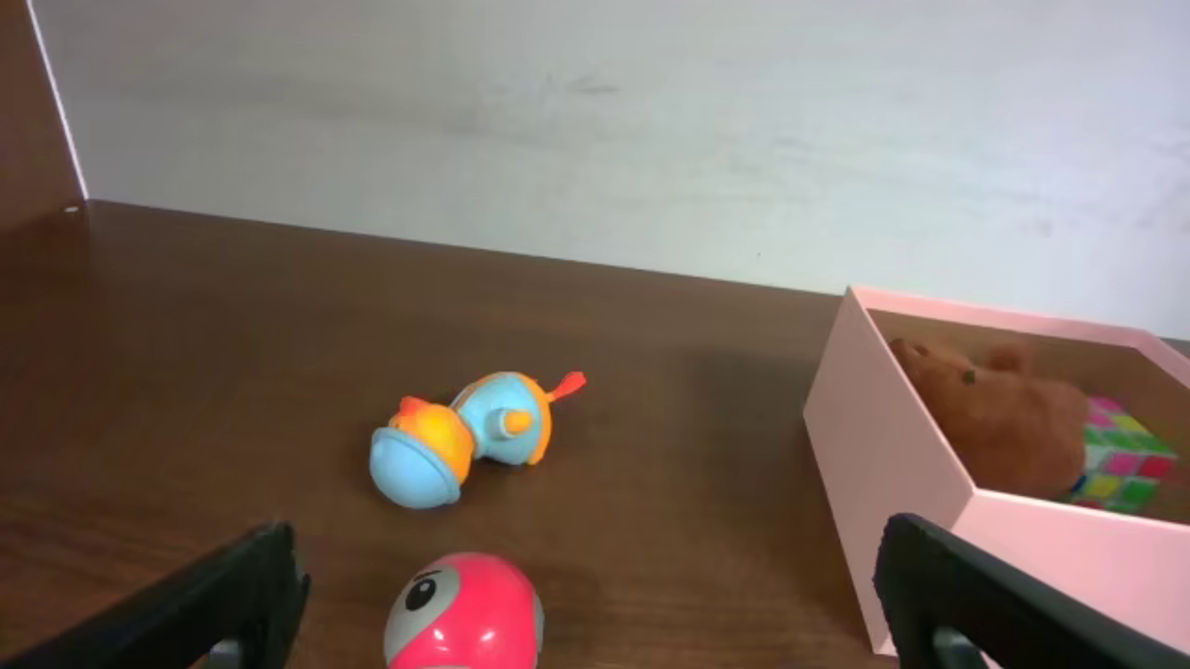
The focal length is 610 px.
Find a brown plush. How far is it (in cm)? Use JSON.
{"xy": [1010, 415], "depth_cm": 32.4}
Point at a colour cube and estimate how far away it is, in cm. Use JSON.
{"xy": [1129, 458], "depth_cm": 34.1}
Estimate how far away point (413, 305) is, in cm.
51.4
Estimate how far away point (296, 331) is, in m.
0.459
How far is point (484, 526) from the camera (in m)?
0.317
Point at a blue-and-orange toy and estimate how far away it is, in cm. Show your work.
Location: (493, 426)
Edges: (371, 464), (551, 418)
Apparent size = √((551 - 371)² + (464 - 418)²) = 186 px
True size ≈ 9.9 cm
Distance from the camera = focal length × true size / apparent size = 610 × 9.9 / 186 = 32.5 cm
